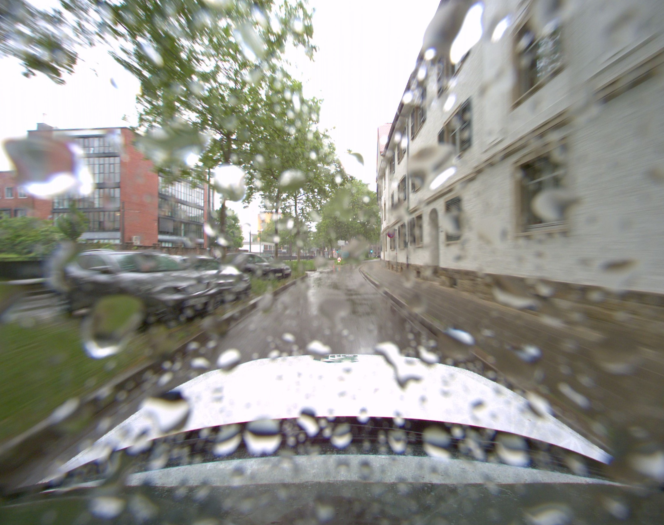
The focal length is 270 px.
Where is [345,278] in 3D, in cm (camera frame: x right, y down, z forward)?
(264, 302, 5233)

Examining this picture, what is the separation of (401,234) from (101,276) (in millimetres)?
16507

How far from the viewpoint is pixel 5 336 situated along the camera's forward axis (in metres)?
3.66

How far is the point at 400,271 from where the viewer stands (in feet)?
61.0

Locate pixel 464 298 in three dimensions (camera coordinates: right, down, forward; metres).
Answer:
(3.65, 0.97, 7.46)

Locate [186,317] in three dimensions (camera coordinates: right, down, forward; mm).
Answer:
(-2883, 1075, 5404)

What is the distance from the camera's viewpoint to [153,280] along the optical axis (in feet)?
16.7

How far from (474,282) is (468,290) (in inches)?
19.0

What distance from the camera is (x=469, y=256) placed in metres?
8.69

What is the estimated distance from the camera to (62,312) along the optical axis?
4589 mm

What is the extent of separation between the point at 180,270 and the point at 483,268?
7634 mm

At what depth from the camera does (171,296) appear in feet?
17.5

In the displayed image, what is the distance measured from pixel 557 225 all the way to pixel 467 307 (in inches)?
95.4

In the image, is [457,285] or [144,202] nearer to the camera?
[457,285]

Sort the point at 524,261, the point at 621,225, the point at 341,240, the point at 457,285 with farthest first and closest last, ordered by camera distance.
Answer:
the point at 341,240 > the point at 457,285 > the point at 524,261 > the point at 621,225

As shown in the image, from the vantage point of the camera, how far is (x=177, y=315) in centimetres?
545

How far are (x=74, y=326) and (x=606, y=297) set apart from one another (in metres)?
8.04

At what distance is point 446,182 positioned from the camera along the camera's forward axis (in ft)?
34.0

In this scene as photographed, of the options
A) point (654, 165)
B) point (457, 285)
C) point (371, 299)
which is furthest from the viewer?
point (457, 285)

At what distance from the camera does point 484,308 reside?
6.29 meters

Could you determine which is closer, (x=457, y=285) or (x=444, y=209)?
(x=457, y=285)

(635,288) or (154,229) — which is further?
(154,229)

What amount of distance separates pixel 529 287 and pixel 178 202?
1983 inches
